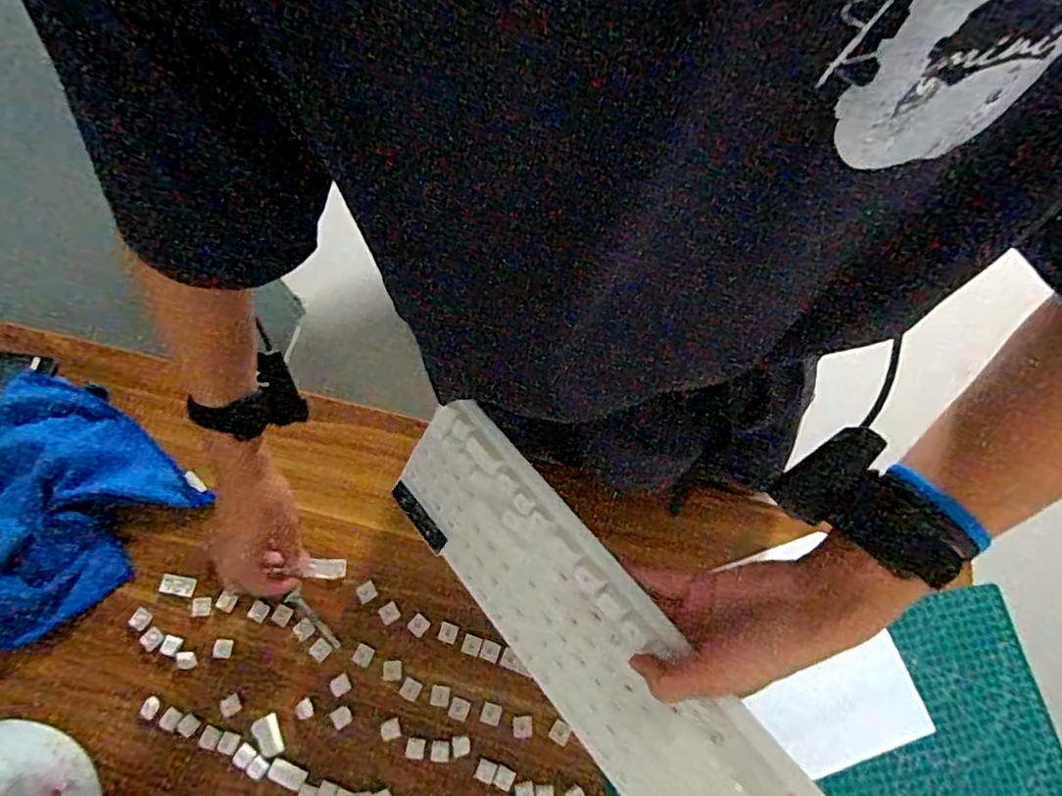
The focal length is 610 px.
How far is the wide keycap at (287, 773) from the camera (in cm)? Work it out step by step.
Edge pixels: (270, 766), (304, 783)
Actual size ≈ 3.7 cm
Apparent size = √((304 - 270)² + (783 - 766)²) = 38 px
Distance = focal length × actual size / apparent size = 610 × 3.7 / 38 = 59.4 cm
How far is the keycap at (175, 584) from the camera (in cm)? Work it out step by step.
Edge pixels: (159, 582), (195, 589)
Actual size ≈ 3.9 cm
Apparent size = √((195 - 159)² + (589 - 582)²) = 37 px
Distance = focal length × actual size / apparent size = 610 × 3.9 / 37 = 64.3 cm
